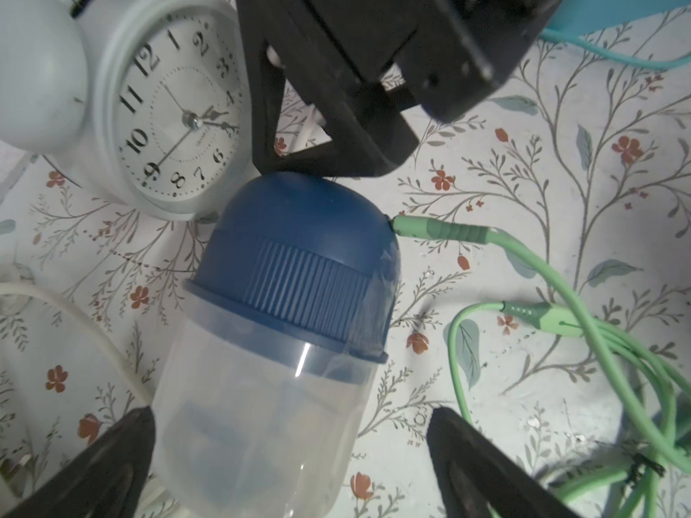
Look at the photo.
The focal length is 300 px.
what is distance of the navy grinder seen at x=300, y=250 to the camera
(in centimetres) Approximately 9.6 centimetres
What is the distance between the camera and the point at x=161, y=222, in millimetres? Approximately 190 millimetres
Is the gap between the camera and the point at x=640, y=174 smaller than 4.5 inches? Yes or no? No
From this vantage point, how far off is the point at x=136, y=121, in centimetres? Approximately 10.0 centimetres
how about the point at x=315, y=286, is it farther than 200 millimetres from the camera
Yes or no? No
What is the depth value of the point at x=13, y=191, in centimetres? Approximately 20.0 centimetres
